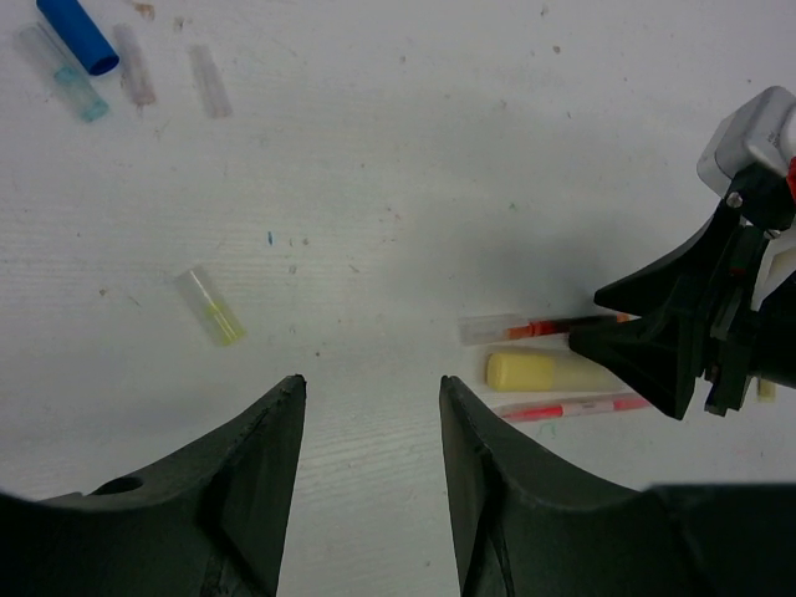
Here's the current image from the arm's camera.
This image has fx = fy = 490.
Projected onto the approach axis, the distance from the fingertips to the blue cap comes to 0.14 meters.
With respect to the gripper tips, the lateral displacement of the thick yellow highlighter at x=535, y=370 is 0.09 meters right.
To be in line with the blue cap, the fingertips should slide 0.13 meters left.
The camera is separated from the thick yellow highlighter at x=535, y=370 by 0.30 meters.
